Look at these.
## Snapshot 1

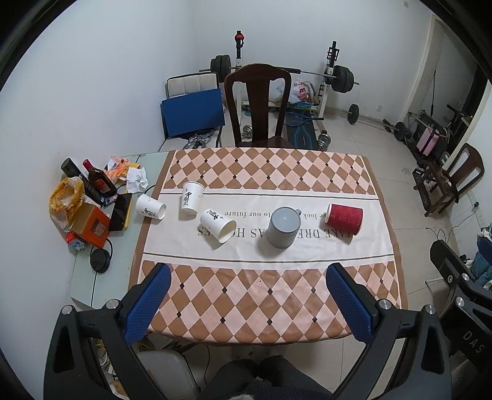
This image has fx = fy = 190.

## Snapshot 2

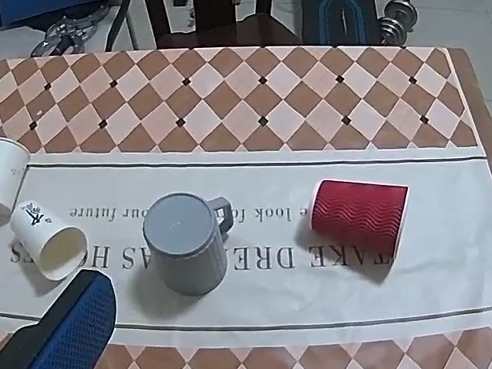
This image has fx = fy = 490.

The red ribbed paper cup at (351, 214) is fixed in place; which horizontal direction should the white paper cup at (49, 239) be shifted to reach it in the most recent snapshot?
Right
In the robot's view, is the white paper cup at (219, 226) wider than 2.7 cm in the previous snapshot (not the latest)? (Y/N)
Y
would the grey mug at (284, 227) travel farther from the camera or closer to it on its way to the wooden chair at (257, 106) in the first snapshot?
Farther
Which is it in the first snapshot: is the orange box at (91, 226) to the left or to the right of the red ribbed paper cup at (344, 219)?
Left
